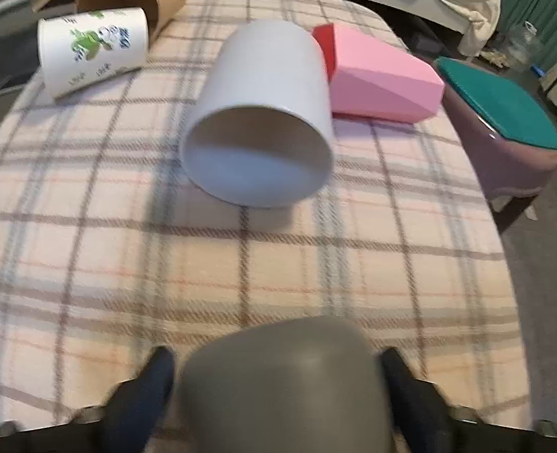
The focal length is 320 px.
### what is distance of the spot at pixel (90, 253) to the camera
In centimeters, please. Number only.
14.5

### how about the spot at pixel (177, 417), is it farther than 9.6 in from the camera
no

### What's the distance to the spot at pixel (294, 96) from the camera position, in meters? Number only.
0.125

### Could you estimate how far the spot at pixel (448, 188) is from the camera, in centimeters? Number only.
20.9

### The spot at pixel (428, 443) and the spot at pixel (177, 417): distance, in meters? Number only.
0.104

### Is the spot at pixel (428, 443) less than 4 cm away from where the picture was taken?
no

